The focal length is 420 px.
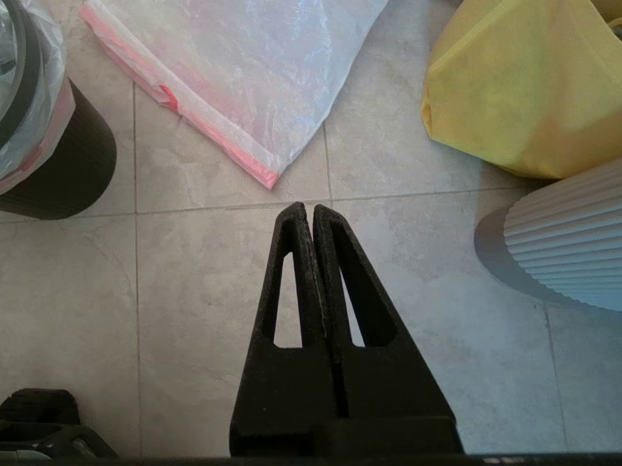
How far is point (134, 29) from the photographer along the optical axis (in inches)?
24.43

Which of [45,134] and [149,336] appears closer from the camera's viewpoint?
[45,134]

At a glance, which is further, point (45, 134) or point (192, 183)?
point (192, 183)

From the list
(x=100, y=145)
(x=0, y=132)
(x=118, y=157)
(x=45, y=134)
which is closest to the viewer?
(x=0, y=132)

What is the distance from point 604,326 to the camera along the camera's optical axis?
64.4cm

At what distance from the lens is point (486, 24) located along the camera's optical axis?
51.1 centimetres

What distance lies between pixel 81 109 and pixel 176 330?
0.33 metres

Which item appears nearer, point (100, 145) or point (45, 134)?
point (45, 134)

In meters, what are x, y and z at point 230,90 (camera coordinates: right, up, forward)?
(-0.127, 0.223, 0.635)

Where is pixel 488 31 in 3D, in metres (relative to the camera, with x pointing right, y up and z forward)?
(0.215, 0.245, 0.511)

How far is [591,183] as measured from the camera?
42.2 cm

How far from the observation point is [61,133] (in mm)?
433

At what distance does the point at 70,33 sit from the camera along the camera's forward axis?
644 mm

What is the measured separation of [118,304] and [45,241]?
0.16 metres

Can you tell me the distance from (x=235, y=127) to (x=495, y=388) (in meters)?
0.56

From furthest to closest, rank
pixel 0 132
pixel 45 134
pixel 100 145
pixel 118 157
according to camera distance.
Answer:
pixel 118 157 > pixel 100 145 > pixel 45 134 > pixel 0 132

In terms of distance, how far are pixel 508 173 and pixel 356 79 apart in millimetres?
281

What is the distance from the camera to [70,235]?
2.006 feet

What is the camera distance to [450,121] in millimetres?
602

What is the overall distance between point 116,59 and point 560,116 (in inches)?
24.20

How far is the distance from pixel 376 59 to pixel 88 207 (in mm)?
518

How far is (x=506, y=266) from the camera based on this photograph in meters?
0.58

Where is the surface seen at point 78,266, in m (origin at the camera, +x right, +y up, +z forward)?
(-0.361, -0.052, 0.606)
